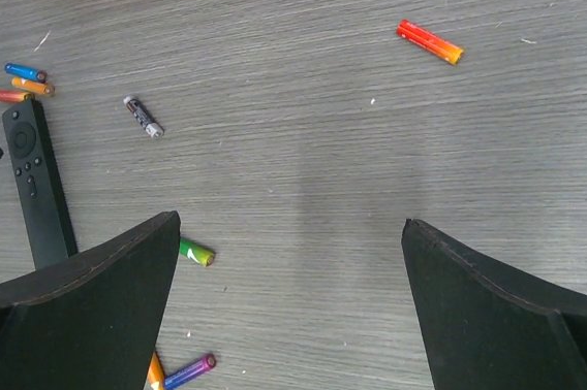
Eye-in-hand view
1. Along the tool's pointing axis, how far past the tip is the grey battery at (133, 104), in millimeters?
162 mm
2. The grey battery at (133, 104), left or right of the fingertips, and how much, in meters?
left: 0.125 m
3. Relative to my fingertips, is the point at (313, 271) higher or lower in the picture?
lower
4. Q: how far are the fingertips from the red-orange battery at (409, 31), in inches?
6.5 in
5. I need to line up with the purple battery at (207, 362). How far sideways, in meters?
left: 0.060 m
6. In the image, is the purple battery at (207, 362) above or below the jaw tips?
below
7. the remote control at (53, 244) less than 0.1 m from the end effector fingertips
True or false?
false
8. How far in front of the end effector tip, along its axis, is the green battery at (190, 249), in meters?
0.063 m
